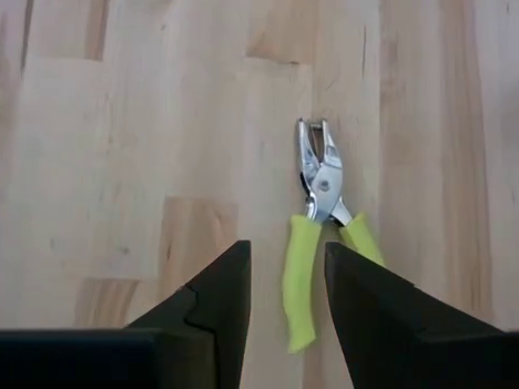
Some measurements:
In the photo, the pliers is found to the right of the gripper.
Measured along the approach axis, the fingertips are short of the pliers by 115 mm.
